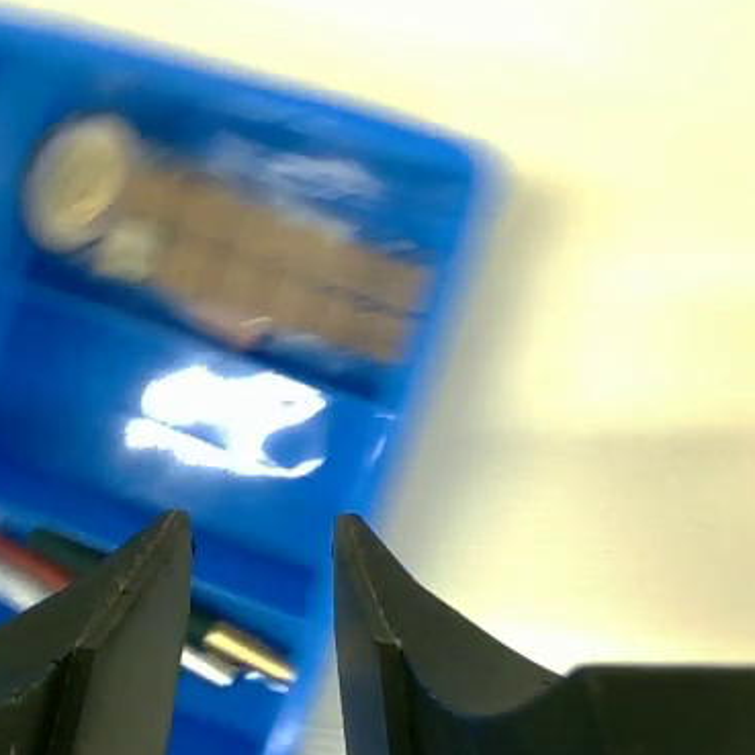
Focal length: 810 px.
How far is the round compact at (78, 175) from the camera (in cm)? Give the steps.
Actual size ≈ 5.6 cm
Edges: (52, 247), (100, 117)
Size in pixels = √((100 − 52)² + (247 − 117)²) = 139 px
Distance from the camera = focal length × actual size / size in pixels = 810 × 5.6 / 139 = 32.6 cm
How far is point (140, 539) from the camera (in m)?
0.129
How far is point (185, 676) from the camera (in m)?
0.358
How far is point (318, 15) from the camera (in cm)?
34.2
